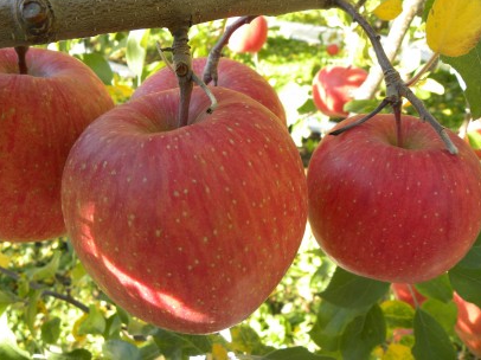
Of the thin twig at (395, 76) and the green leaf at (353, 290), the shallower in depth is the thin twig.
